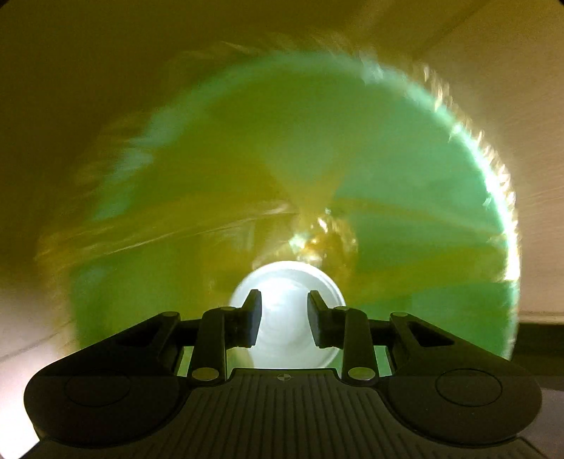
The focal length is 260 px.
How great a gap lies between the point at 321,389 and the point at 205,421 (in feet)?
0.090

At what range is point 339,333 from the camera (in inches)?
3.88

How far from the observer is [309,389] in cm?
5.3

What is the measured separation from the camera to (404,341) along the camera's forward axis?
7.0 cm

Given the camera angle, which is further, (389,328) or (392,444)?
(389,328)

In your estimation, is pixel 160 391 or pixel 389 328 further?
pixel 389 328

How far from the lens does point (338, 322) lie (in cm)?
10.0

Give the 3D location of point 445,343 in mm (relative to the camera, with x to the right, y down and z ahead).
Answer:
(53, 37, 68)

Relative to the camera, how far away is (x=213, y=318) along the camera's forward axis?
9.0 centimetres

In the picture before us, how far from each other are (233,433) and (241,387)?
1.4 cm

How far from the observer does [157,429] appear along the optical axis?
0.037 meters

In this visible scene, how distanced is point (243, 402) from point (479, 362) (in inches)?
2.52

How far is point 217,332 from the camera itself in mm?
81

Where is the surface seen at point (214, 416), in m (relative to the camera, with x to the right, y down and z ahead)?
(-0.015, 0.040, 0.044)

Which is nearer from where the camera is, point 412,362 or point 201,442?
point 201,442

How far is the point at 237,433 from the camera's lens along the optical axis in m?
0.040

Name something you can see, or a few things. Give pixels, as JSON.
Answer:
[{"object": "white cup", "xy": [288, 282]}]
